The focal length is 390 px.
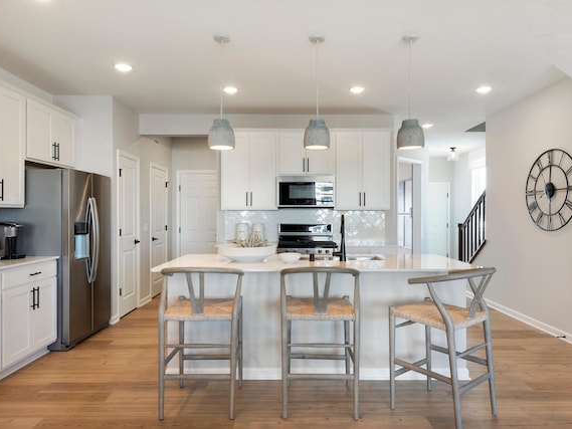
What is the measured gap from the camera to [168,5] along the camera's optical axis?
8.25 feet

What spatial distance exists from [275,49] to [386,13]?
38.1 inches

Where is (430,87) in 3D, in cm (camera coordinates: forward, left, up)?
(407, -154, 134)

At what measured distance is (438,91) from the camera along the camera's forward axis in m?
4.20

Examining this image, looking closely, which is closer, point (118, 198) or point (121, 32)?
point (121, 32)

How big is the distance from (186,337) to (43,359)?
4.84 ft

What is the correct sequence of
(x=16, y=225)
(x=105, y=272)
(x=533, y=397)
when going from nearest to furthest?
1. (x=533, y=397)
2. (x=16, y=225)
3. (x=105, y=272)

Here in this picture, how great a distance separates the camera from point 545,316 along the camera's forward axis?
4035mm

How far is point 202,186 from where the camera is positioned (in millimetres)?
6443

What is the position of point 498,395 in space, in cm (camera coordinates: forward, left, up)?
(263, -146, -124)

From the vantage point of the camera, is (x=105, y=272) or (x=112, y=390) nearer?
(x=112, y=390)

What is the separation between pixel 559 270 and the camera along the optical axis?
385 cm

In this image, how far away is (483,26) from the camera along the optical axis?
8.94ft

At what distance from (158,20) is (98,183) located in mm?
2027

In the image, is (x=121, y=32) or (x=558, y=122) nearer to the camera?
(x=121, y=32)

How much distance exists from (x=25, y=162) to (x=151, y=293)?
2.62m

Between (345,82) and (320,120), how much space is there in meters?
1.16

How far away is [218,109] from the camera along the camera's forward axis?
4957 mm

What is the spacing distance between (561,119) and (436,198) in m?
4.89

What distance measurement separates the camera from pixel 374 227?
5.15 m

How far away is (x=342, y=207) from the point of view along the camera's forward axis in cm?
493

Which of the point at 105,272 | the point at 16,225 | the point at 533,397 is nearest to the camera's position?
the point at 533,397

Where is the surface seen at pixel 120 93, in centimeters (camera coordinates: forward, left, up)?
(438, 186, 136)
